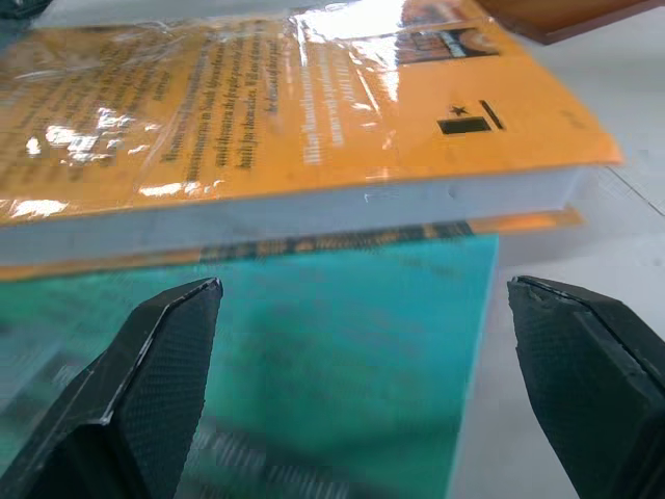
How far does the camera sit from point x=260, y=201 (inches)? 4.9 in
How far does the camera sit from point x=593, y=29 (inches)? 9.6 in
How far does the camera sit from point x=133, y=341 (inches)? 2.6 in
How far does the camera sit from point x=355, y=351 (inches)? 4.3 in
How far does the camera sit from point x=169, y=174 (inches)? 5.2 in
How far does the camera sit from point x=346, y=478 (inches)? 3.5 in
